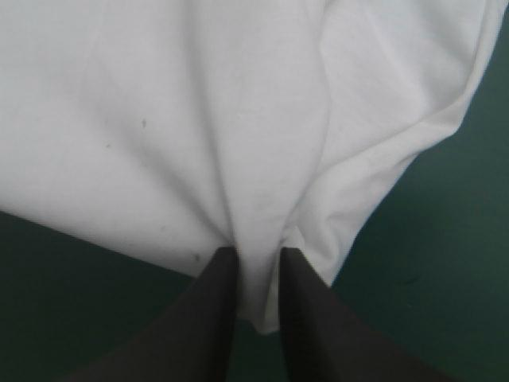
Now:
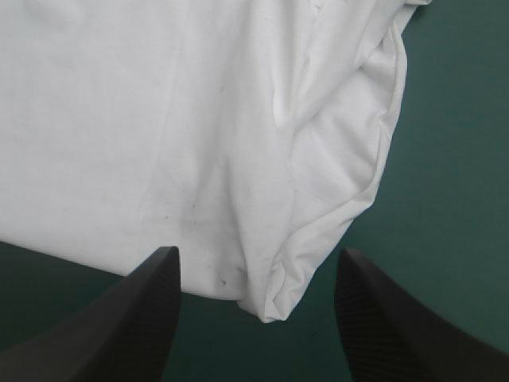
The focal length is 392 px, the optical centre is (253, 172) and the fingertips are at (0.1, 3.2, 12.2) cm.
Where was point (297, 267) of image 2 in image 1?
[324, 232]
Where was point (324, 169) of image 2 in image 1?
[377, 69]
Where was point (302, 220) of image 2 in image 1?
[336, 153]
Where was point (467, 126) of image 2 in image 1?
out of view
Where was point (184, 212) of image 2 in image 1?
[129, 136]
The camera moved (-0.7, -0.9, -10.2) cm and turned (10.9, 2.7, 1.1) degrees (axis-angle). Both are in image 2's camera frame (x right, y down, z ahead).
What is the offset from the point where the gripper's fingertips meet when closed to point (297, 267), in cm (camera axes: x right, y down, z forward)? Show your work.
Match in image 1: (324, 232)
Lens distortion: small
Without the rotation = (324, 232) rotated by (-10.9, -2.7, -1.1) degrees = (310, 310)
Parallax in y = 310 - 267 = 43 px
Pixels from centre = 310 - 172 = 138 px
Depth = (focal length * move down - pixels from centre * move ahead) / parallax = (392 * (-0.9) - 138 * (-10.2)) / 43 = (-352.8 - (-1407.6)) / 43 = 1054.8 / 43 = 24.5 cm
Right of the camera = (x - centre x) * depth / focal length = (297 - 253) * 24.5 / 392 = 2.8 cm
Down from the camera = (y - centre y) * depth / focal length = (267 - 172) * 24.5 / 392 = 5.9 cm
From the fingertips = (right, down, depth) - fingertips = (2.8, 5.9, 24.5) - (0.1, 3.2, 12.2) = (2.7, 2.7, 12.3) cm
Would the fingertips close on that exact spot? no
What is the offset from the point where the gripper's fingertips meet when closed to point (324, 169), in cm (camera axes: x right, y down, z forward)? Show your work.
Match in image 1: (377, 69)
Lens distortion: small
Without the rotation = (377, 69) rotated by (-10.9, -2.7, -1.1) degrees = (352, 145)
Parallax in x = 352 - 324 = 28 px
Pixels from centre = 352 - 253 = 99 px
Depth = (focal length * move right - pixels from centre * move ahead) / parallax = (392 * (-0.7) - 99 * (-10.2)) / 28 = (-274.4 - (-1009.8)) / 28 = 735.4 / 28 = 26.3 cm
Right of the camera = (x - centre x) * depth / focal length = (324 - 253) * 26.3 / 392 = 4.8 cm
Down from the camera = (y - centre y) * depth / focal length = (169 - 172) * 26.3 / 392 = -0.2 cm
From the fingertips = (right, down, depth) - fingertips = (4.8, -0.2, 26.3) - (0.1, 3.2, 12.2) = (4.7, -3.4, 14.1) cm
Would the fingertips close on that exact spot? no
